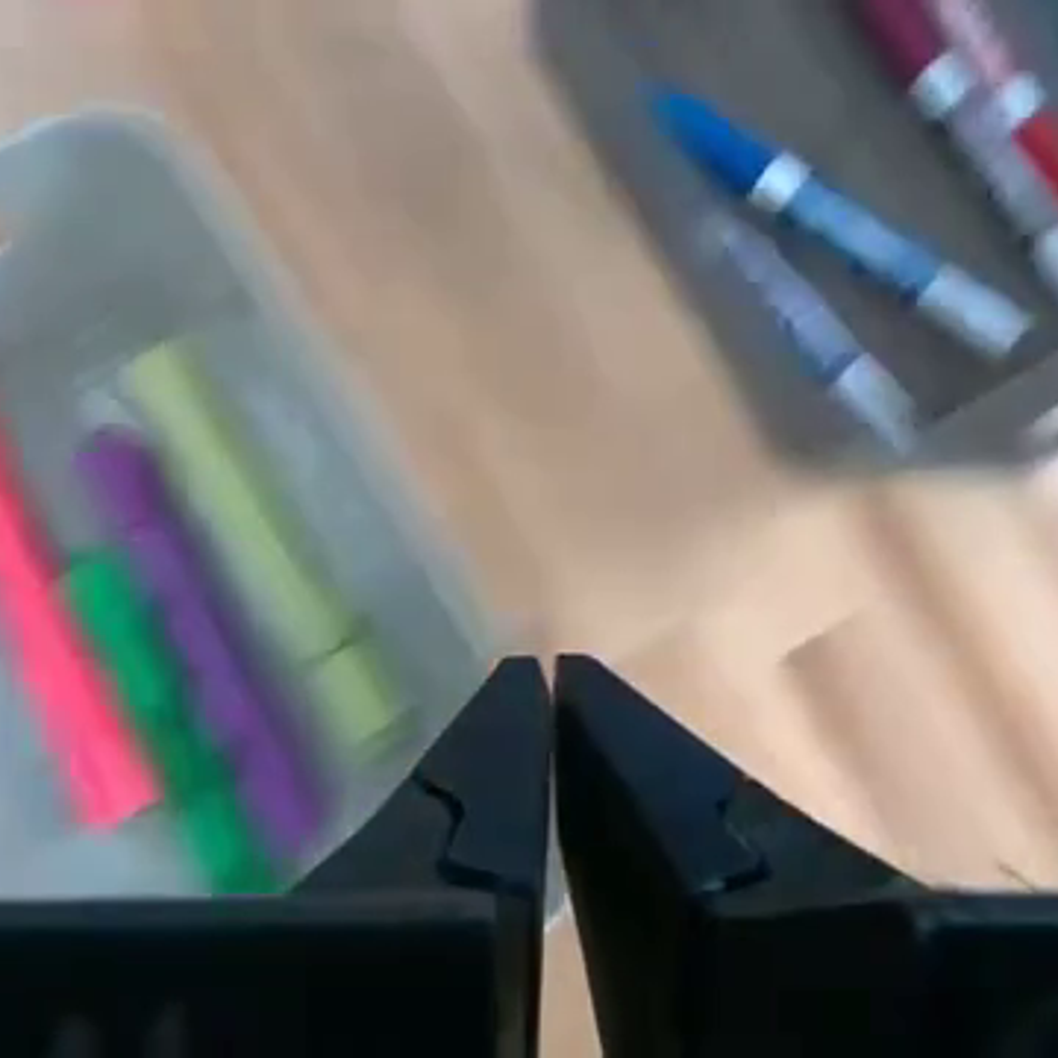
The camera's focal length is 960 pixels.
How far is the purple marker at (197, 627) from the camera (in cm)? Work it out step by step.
Actual span ≈ 12.5 cm
Opposite edges: (95, 430), (307, 840)
Apparent span = √((307 - 95)² + (840 - 430)²) = 462 px
Distance from the camera = focal length · actual span / apparent span = 960 · 12.5 / 462 = 26.0 cm
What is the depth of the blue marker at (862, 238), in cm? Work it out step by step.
Actual span ≈ 13.1 cm
Opposite edges: (656, 106), (1017, 337)
Apparent span = √((1017 - 656)² + (337 - 106)²) = 429 px
Distance from the camera = focal length · actual span / apparent span = 960 · 13.1 / 429 = 29.3 cm
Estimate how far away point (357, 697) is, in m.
0.255
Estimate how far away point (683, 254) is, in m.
0.284
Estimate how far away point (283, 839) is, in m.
0.247
